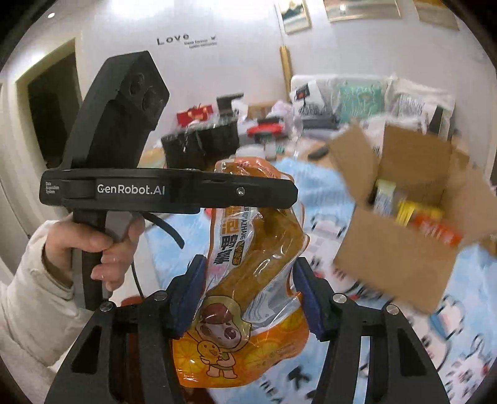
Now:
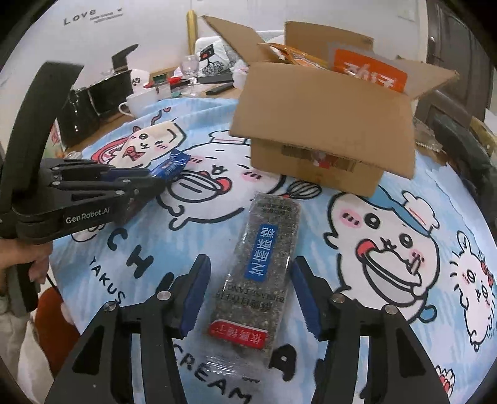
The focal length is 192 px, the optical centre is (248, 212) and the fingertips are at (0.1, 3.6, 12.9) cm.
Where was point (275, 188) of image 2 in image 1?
[350, 289]
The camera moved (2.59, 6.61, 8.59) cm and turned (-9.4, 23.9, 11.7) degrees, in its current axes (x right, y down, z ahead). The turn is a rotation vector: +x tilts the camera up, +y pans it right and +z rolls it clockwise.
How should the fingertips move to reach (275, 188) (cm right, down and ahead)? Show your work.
Match in image 1: (350, 289)
Lens distortion: too large to triangulate
Depth by eye ≈ 18.7 cm
Right of the camera = (x - centre x) · depth / focal length = (275 - 248) · 18.7 / 192 = 2.6 cm
Down from the camera = (y - centre y) · depth / focal length = (188 - 212) · 18.7 / 192 = -2.3 cm
From the fingertips = (right, down, depth) - fingertips = (2.6, -2.3, 18.7) - (0.1, 3.6, 12.9) = (2.5, -5.9, 5.8) cm
Would closing now pinch that exact spot? no
